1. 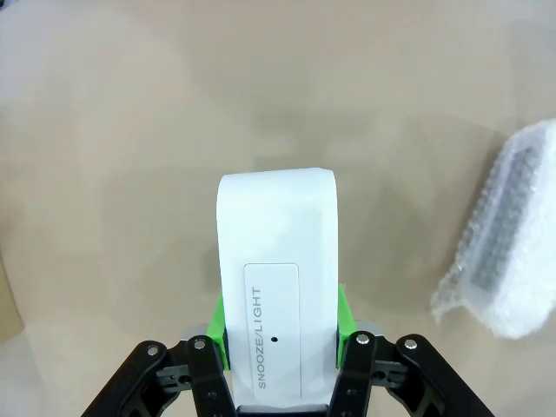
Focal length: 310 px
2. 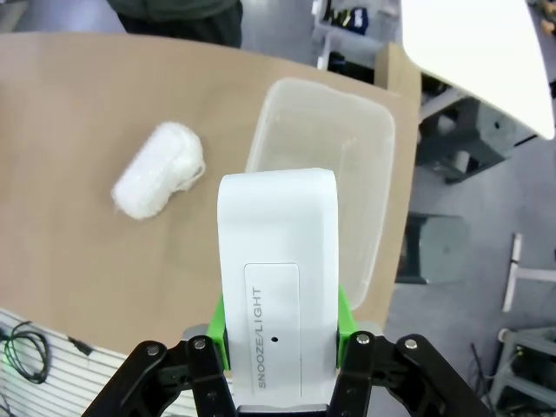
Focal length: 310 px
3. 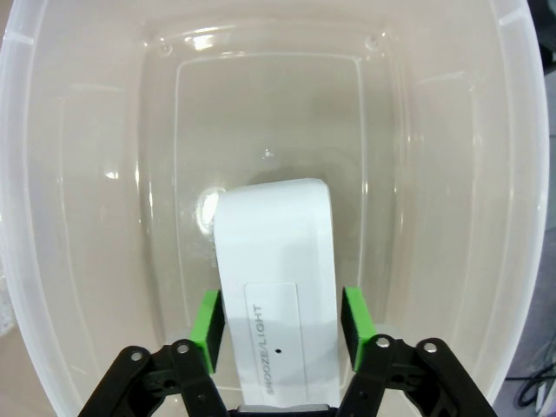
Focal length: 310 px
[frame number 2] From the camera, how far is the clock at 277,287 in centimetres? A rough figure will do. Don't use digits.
eleven centimetres
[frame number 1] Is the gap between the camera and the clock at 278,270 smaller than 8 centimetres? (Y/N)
N
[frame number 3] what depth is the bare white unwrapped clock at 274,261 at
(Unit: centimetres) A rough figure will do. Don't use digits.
twelve centimetres
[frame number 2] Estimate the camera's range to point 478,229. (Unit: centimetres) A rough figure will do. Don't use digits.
one hundred sixty-six centimetres
